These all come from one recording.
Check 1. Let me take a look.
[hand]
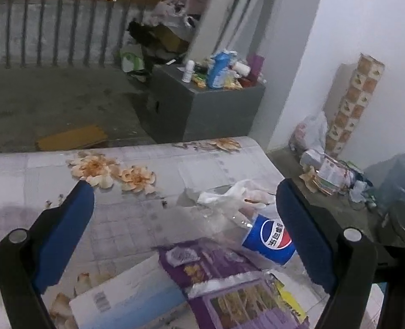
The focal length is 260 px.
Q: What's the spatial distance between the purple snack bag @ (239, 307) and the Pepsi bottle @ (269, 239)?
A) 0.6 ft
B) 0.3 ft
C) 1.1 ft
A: A
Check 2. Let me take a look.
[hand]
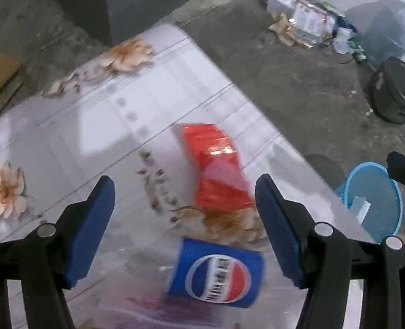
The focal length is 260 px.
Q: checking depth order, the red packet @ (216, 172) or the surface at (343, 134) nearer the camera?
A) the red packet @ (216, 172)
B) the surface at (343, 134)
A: A
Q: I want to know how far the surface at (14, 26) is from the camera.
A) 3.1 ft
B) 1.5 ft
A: A
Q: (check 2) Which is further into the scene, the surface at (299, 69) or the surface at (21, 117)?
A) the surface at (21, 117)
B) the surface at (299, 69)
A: B
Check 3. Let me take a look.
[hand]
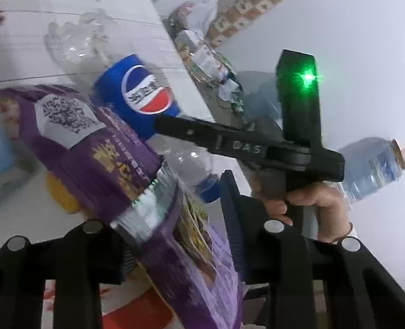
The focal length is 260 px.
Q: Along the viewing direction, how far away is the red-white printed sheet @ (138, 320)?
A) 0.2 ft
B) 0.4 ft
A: B
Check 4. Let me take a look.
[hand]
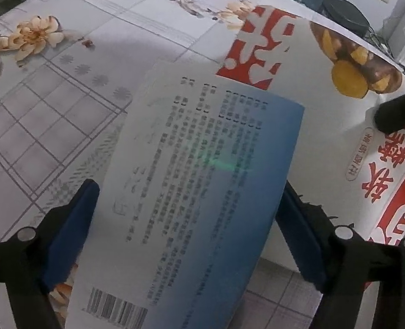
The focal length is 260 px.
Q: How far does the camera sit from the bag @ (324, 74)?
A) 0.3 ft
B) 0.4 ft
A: B
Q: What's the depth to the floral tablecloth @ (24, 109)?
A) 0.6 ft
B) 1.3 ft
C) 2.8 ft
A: A
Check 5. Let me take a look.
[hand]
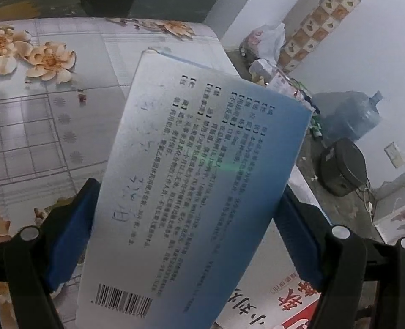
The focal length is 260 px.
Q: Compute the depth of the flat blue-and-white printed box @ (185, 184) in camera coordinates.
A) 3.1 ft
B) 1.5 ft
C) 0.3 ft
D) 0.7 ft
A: C
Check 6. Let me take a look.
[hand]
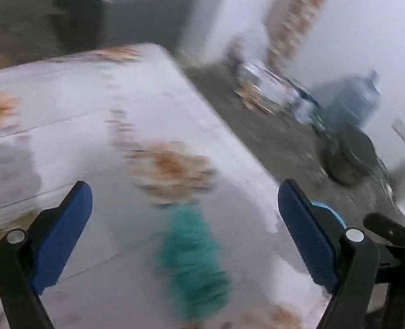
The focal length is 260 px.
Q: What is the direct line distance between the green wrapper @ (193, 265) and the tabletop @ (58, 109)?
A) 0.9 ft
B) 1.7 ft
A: A
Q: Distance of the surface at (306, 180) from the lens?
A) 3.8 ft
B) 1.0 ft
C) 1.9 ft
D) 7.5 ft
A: A
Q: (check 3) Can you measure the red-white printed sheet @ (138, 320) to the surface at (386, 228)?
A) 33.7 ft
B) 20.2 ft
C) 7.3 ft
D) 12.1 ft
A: C
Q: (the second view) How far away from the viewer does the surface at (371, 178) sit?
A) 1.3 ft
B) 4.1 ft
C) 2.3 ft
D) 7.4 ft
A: C
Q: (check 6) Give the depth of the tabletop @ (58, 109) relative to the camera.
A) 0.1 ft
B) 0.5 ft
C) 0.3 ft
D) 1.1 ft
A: D
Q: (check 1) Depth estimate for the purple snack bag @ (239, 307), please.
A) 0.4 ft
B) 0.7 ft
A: B
